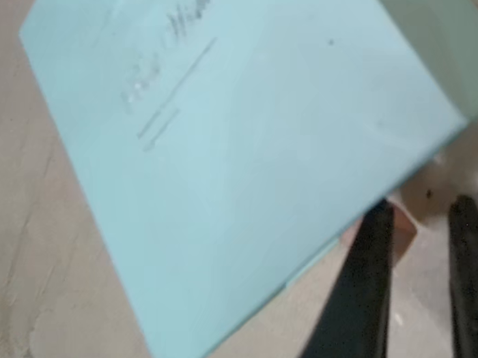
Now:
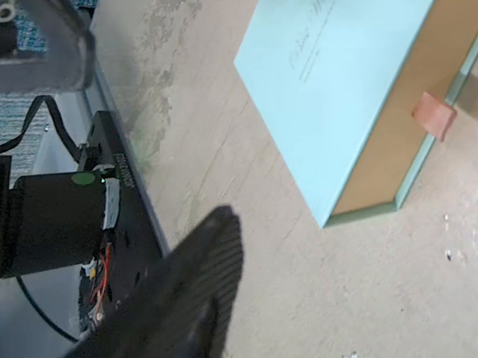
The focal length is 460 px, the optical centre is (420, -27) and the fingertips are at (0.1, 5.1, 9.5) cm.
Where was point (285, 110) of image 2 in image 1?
[115, 195]
